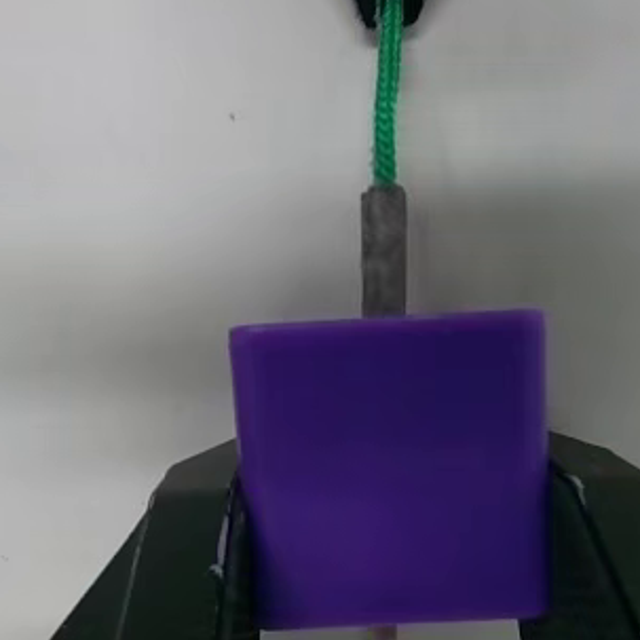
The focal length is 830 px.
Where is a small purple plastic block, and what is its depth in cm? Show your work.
Location: (391, 434)
Edge pixels: (241, 478), (545, 463)
Span in the image = √((545 − 241)² + (478 − 463)²) = 304 px
True span ≈ 2.9 cm
Depth = focal length × true span / span in the image = 830 × 2.9 / 304 = 7.9 cm
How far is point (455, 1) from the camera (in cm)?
10.0
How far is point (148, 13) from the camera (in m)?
0.101
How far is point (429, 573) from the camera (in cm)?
7.8
